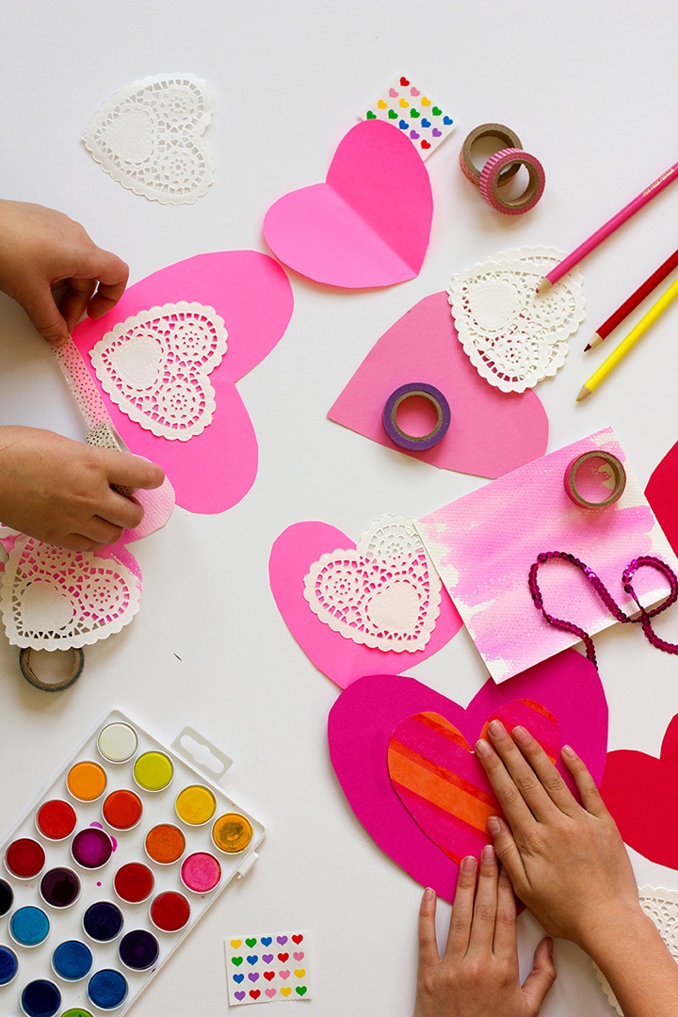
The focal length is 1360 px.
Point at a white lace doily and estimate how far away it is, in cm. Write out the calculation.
Position in the image: (516, 316)
Opposite edges: (509, 391), (522, 247)
Size in pixels = sqrt((522 - 509)^2 + (391 - 247)^2) = 145 px
Real size: about 10.2 cm
Distance from the camera = focal length * real size / size in pixels = 1360 * 10.2 / 145 = 95.7 cm
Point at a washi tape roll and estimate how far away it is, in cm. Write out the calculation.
Position in the image: (416, 439)
Opposite edges: (404, 447), (429, 384)
Size in pixels = sqrt((429 - 404)^2 + (447 - 384)^2) = 68 px
Real size: about 4.7 cm
Distance from the camera = focal length * real size / size in pixels = 1360 * 4.7 / 68 = 94.0 cm
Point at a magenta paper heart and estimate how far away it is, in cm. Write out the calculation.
Position in the image: (409, 698)
Opposite edges: (344, 789), (600, 684)
Size in pixels = sqrt((600 - 344)^2 + (789 - 684)^2) = 277 px
Real size: about 19.2 cm
Distance from the camera = focal length * real size / size in pixels = 1360 * 19.2 / 277 = 94.3 cm
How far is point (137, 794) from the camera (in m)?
0.933
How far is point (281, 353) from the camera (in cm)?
95.7
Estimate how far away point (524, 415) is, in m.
0.964
